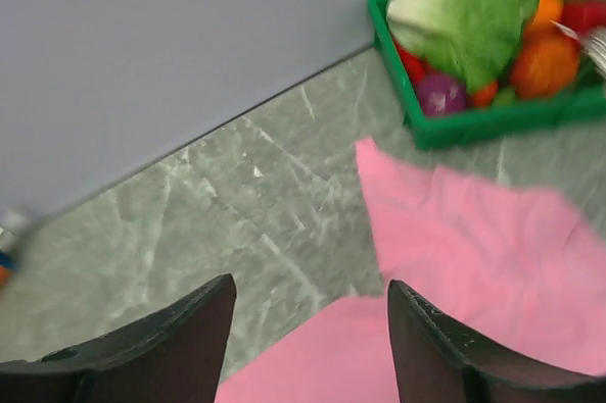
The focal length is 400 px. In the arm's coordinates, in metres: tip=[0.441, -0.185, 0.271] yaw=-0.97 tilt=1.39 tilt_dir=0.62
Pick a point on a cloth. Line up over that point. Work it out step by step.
Cloth: pixel (509, 261)
Going straight down, the gripper lands at: (346, 391)
Offset right in the picture ≈ 0.174 m
Offset up in the picture ≈ 0.130 m
Picture right, in the arm's axes = (cos(yaw), sin(yaw)) = (cos(-0.97), sin(-0.97)) = (0.565, -0.825)
Picture up, in the arm's axes = (-sin(yaw), cos(yaw)) = (0.825, 0.565)
Move = offset right × picture right + offset up × picture up = 0.174 × (0.565, -0.825) + 0.130 × (0.825, 0.565) = (0.206, -0.070) m
Goal = tip + move = (0.441, -0.185) + (0.206, -0.070) = (0.647, -0.255) m
Length of the move = √(0.206² + (-0.070)²) = 0.218 m
Lined up to begin with (within 0.02 m)? 0.218 ≥ 0.02, so no
